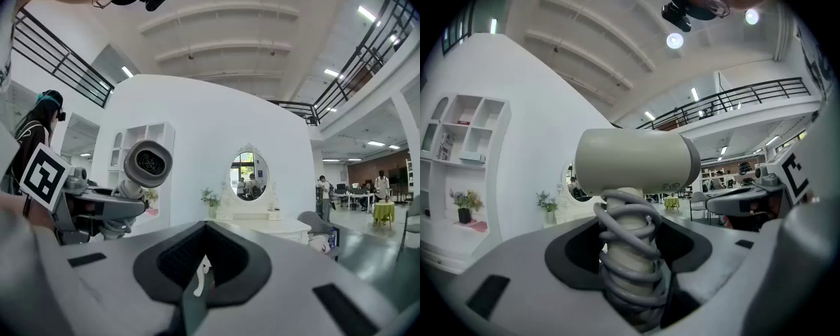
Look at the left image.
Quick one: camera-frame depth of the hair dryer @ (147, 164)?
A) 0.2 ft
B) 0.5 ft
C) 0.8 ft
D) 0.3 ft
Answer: B
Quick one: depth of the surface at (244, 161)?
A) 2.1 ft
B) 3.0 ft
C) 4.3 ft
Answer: C
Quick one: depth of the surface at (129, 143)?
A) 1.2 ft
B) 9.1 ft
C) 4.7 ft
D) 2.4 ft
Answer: C
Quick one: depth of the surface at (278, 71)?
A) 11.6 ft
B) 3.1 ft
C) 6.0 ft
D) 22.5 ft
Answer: A
